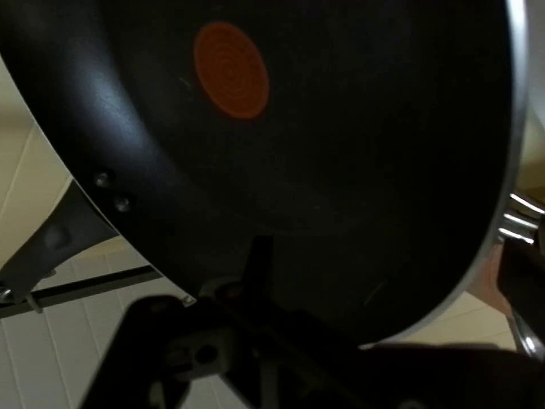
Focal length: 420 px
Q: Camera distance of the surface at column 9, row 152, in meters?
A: 0.616
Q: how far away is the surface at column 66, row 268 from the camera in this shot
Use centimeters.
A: 106.2
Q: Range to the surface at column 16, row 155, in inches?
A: 24.8
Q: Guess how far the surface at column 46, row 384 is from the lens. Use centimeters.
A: 94.7
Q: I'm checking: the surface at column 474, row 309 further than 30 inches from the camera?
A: yes
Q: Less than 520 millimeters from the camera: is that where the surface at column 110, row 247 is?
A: no
